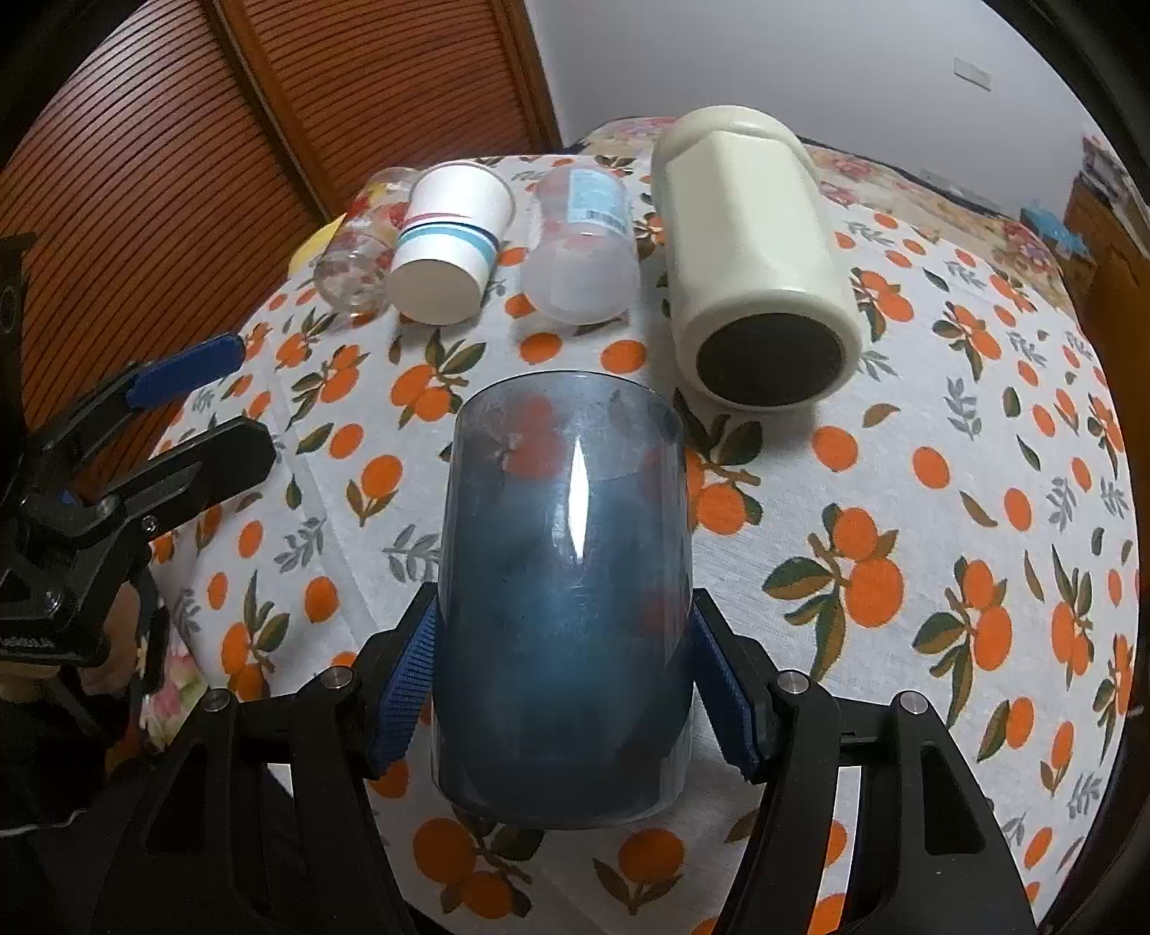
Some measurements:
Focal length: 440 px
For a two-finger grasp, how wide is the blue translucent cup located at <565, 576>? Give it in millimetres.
58 mm
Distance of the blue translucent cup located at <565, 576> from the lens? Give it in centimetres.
8.6 cm
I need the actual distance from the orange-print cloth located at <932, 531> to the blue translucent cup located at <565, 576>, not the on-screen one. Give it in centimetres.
15.0 cm
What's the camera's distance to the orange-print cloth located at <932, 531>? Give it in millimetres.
127 mm
